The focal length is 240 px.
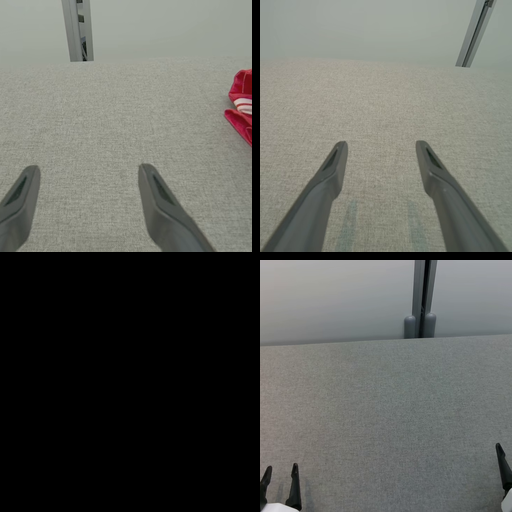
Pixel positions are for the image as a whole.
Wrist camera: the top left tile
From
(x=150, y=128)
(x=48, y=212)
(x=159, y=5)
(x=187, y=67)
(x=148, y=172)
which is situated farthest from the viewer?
(x=159, y=5)

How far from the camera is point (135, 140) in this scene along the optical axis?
0.721 feet

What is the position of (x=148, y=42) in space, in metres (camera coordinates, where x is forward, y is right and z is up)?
(0.679, 0.054, 0.216)

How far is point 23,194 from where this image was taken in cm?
8.0

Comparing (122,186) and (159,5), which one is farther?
(159,5)

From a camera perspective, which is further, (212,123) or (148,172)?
(212,123)

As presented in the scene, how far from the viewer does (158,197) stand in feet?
0.286

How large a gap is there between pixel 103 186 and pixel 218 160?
0.311 ft

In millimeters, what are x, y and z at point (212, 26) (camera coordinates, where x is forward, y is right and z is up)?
(659, 204, 240)

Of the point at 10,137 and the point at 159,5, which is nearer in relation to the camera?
the point at 10,137

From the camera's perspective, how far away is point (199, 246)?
6.9 centimetres

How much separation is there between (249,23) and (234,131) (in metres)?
0.525

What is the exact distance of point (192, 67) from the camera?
364mm

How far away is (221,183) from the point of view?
18.7 centimetres

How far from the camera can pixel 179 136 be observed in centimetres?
22.7

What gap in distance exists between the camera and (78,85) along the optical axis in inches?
12.20

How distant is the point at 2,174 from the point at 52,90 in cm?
14.3

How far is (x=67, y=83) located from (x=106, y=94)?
60mm

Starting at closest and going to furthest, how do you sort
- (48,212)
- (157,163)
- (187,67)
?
(48,212) < (157,163) < (187,67)

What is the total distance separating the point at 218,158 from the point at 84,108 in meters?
0.135

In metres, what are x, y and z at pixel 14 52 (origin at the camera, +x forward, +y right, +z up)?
(0.655, -0.308, 0.204)

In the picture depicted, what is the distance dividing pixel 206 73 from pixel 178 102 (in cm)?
9.4

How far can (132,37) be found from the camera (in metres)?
0.670
